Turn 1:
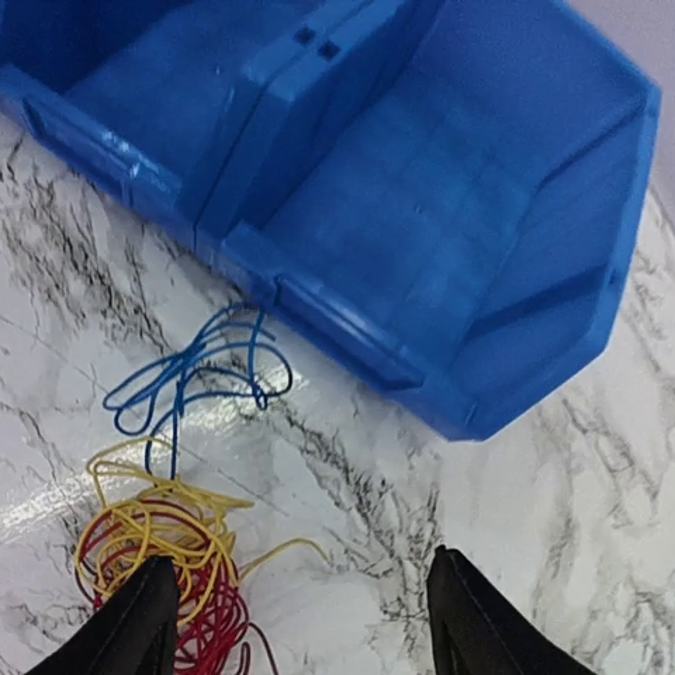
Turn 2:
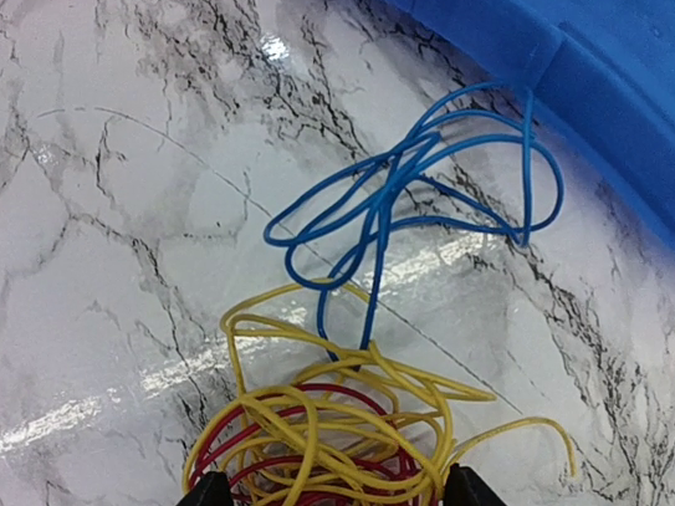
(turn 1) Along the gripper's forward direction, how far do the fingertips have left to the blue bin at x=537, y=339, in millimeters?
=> 103 mm.
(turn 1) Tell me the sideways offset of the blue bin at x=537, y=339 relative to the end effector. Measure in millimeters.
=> 98 mm to the right.
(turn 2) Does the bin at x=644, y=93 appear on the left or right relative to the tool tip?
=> Right.
